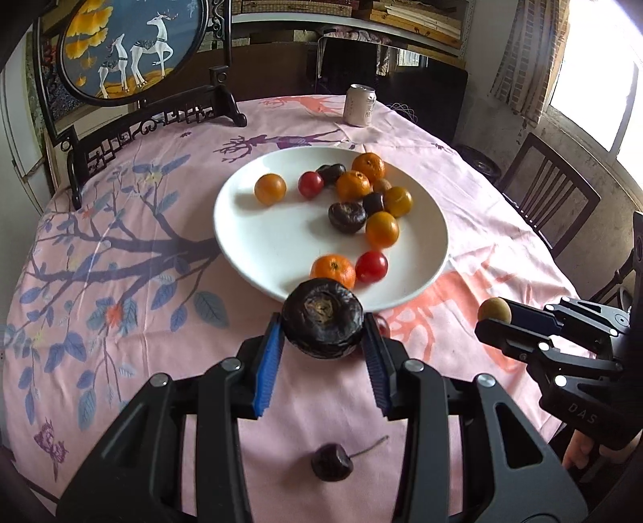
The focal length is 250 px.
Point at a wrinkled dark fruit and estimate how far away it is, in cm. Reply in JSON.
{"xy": [323, 324], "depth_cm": 10.9}
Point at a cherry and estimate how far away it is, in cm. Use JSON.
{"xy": [331, 462], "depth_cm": 12.0}
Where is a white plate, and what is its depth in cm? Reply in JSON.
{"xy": [257, 245], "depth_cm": 24.3}
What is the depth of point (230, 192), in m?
0.26
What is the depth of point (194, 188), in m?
0.30
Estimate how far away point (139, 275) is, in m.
0.21
